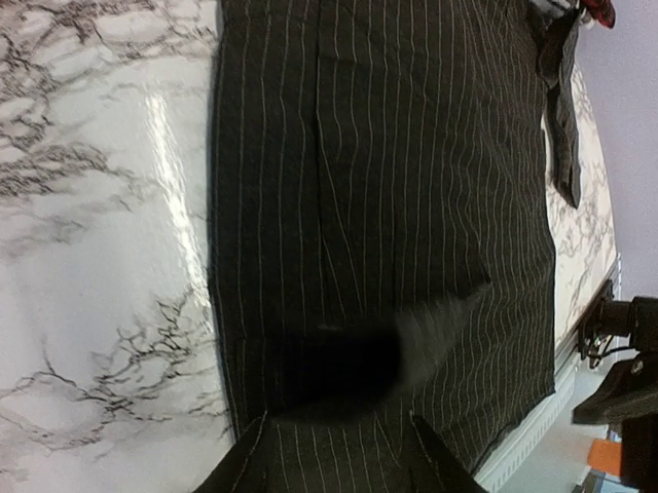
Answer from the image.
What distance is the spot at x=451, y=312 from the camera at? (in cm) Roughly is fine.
24 cm

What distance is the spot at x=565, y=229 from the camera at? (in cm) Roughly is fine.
38 cm

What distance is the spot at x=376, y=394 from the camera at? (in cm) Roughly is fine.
21 cm

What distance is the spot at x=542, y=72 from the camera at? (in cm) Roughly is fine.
34 cm

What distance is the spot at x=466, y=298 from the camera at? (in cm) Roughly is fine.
25 cm

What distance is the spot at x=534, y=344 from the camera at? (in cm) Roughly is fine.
32 cm

